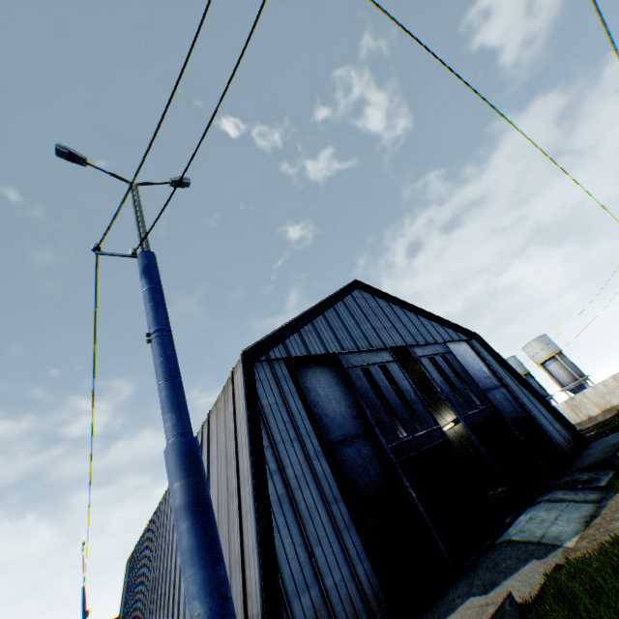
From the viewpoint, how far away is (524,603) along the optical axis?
29.3 feet

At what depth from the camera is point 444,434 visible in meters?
17.1

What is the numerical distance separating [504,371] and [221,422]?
77.4ft

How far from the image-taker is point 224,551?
1181 centimetres

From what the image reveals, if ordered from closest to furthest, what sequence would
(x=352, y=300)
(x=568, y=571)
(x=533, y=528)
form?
(x=568, y=571), (x=533, y=528), (x=352, y=300)

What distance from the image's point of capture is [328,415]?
15133 mm

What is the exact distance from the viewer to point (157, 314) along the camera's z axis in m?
3.62

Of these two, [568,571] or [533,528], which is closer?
[568,571]

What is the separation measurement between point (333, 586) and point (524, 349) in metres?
51.9

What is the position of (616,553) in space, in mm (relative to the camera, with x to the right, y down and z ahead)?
(8798, 6997, 8867)

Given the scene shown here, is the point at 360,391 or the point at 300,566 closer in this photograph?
the point at 300,566

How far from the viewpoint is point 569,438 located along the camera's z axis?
2356cm

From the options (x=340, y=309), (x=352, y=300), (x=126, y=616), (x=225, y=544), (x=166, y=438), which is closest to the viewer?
(x=166, y=438)

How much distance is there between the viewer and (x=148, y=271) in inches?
158

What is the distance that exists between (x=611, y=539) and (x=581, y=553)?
1.46 meters

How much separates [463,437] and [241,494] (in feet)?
87.7

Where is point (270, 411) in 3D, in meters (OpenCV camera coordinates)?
(-1.67, 4.36, 13.23)

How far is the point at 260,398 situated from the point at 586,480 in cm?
1778

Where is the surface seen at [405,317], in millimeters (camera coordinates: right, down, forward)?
(7681, 656, 24703)

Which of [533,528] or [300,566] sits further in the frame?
[533,528]

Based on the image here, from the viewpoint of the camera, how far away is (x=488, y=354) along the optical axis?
89.2ft

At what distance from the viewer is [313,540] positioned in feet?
34.7

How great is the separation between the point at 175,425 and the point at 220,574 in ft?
3.97
